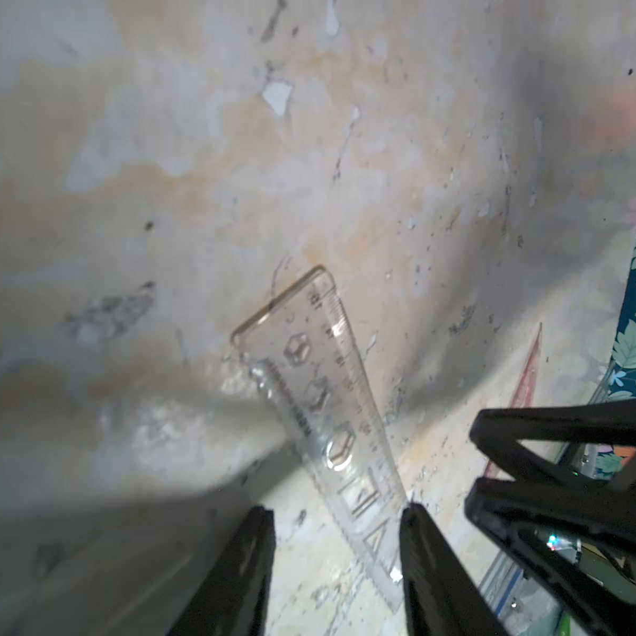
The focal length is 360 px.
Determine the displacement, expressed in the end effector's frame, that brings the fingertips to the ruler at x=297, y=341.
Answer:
left: 1.2 cm; up: 4.0 cm; forward: 2.0 cm
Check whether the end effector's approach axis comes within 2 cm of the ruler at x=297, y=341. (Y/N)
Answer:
N
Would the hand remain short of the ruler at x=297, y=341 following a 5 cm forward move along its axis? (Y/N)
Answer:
N
